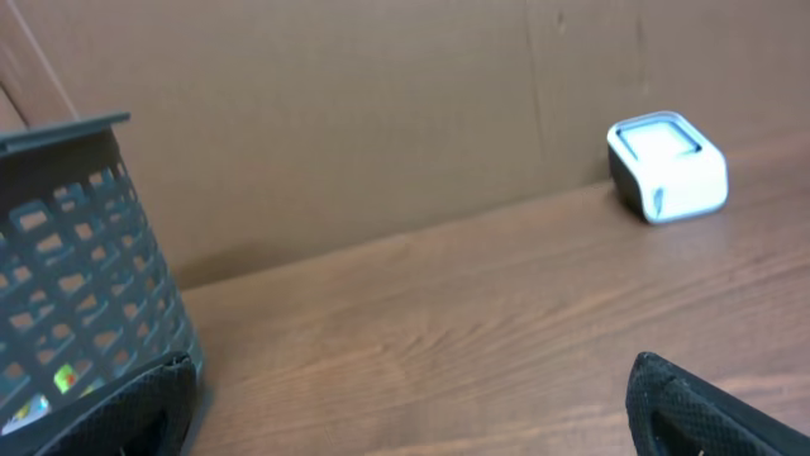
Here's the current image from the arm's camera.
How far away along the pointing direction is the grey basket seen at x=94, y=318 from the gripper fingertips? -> 0.149 meters ahead.
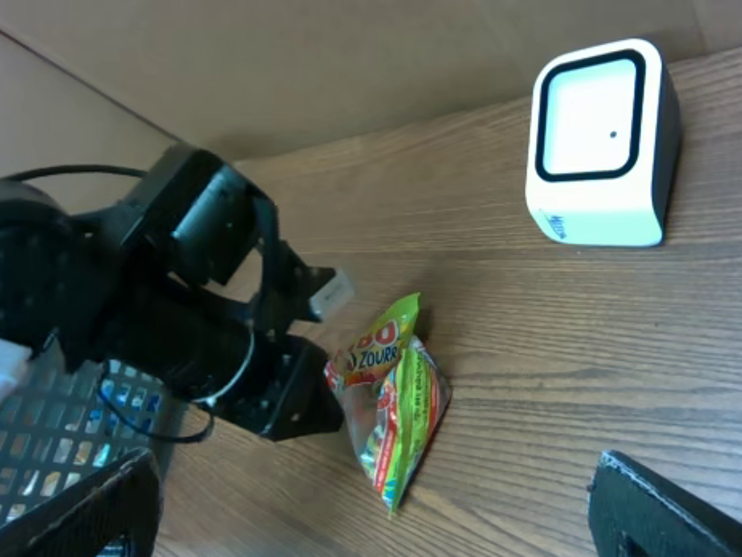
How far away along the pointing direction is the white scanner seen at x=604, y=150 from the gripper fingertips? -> 0.282 meters ahead.
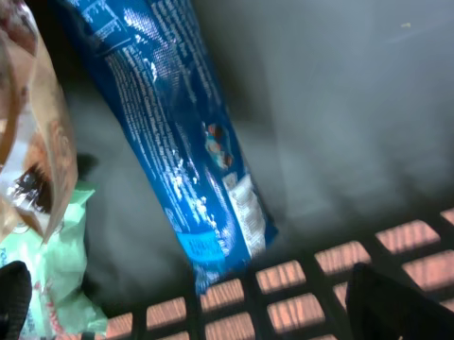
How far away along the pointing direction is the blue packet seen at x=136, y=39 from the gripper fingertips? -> 0.054 meters ahead.
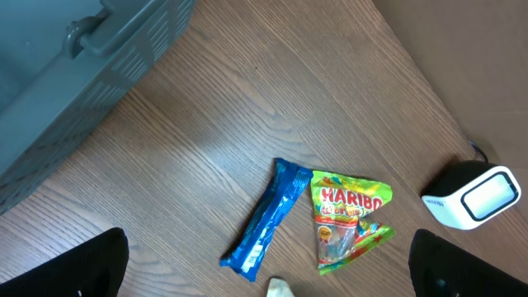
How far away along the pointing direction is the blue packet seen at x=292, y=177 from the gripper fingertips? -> 0.260 meters ahead.
